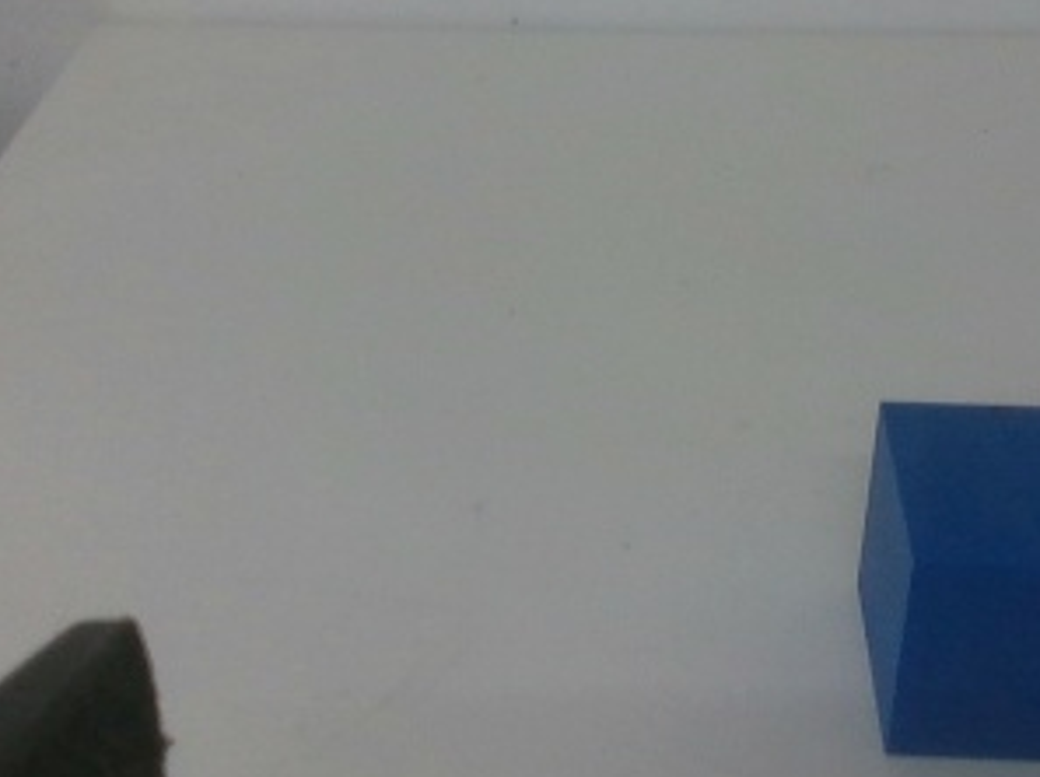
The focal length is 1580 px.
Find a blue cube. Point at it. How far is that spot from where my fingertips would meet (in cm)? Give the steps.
Where the fingertips would meet: at (654, 723), depth ~ 11.9 cm
Blue cube: at (1013, 568), depth ~ 28.2 cm
Forward = object depth - fingertip depth = 28.2 - 11.9 = 16.3 cm
Right of the fingertips ~ 6.9 cm
Down from the fingertips ~ 1.5 cm
Straight-line distance = sqrt(forward**2 + right**2 + down**2) = sqrt(16.3**2 + 6.9**2 + 1.5**2) = 17.8 cm
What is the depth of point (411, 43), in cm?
62.5
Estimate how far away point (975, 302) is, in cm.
45.9
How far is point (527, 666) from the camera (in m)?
0.334
